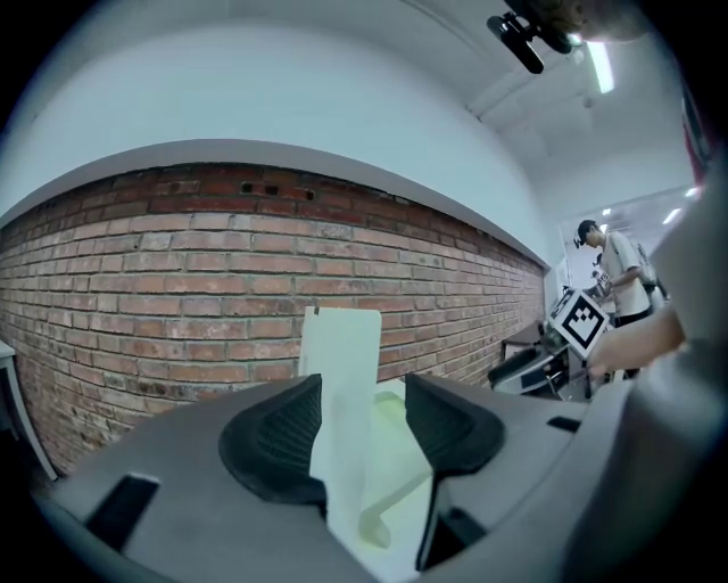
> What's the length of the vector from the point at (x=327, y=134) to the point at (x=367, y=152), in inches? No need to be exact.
That's roughly 5 inches.
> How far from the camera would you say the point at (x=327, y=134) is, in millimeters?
386 millimeters.
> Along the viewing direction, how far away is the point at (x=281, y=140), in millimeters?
Approximately 330 millimeters.
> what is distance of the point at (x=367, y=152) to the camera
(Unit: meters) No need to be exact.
Around 0.44 meters.
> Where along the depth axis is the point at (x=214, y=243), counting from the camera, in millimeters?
I'd estimate 374 millimeters.
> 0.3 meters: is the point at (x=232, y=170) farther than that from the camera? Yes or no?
Yes.
